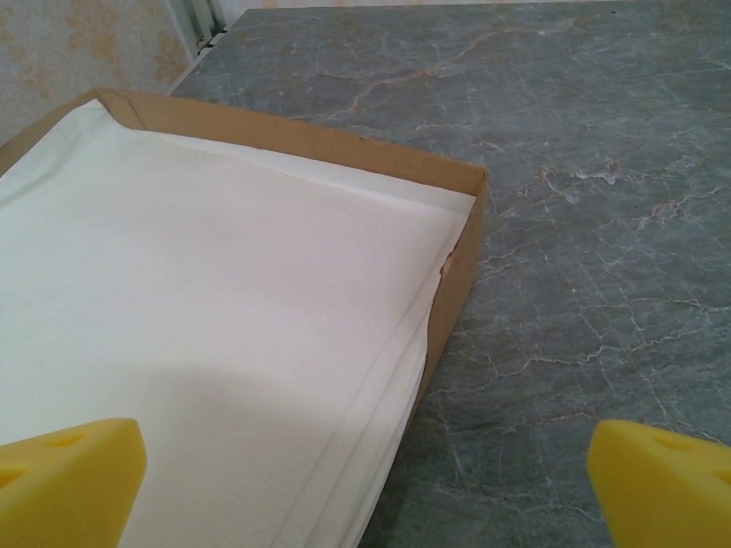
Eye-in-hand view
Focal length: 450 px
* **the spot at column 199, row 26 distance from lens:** 44.5 cm.
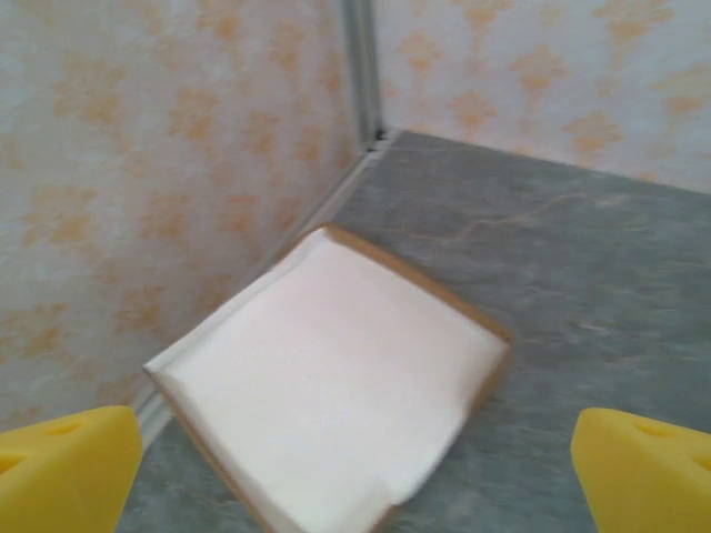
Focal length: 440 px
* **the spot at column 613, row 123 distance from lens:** 47.1 cm.
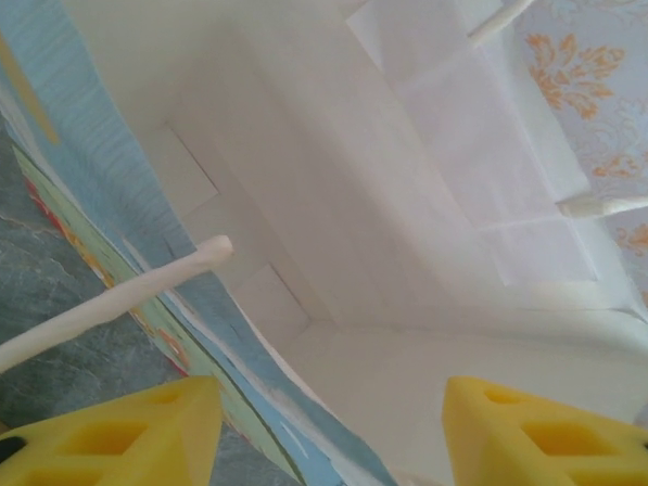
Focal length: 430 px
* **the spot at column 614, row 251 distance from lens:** 14.6 cm.
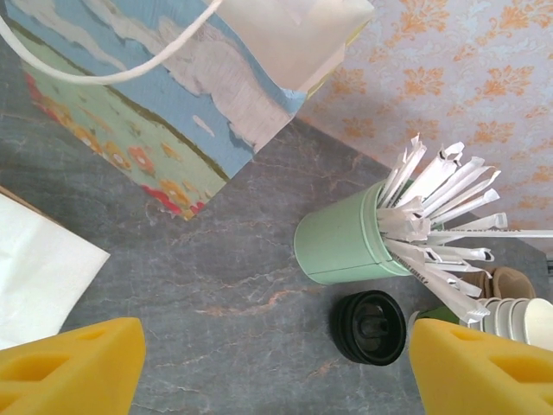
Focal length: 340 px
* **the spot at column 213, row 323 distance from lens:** 39.0 cm.
